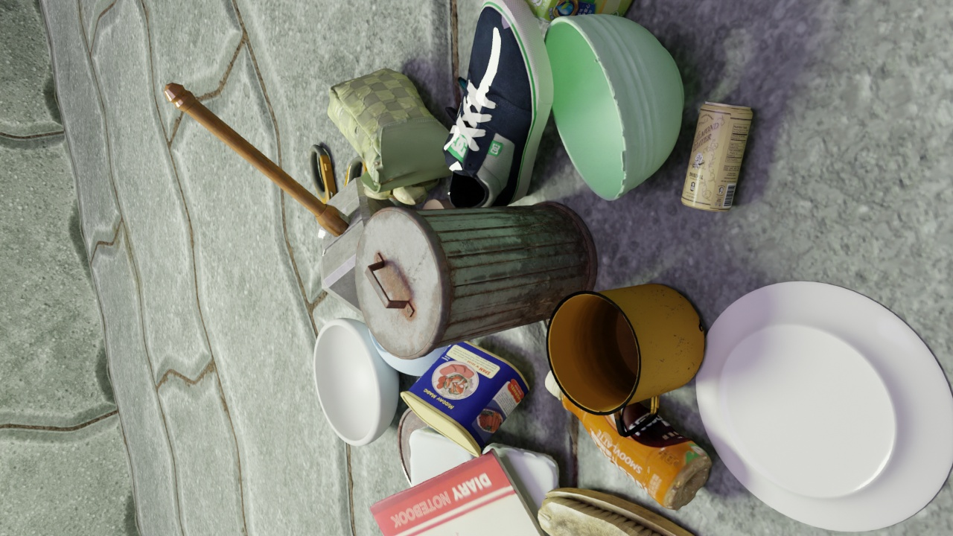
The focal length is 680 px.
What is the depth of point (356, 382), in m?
0.917
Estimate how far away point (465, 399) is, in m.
0.721
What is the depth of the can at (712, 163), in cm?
52.9
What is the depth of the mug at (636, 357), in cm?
57.9
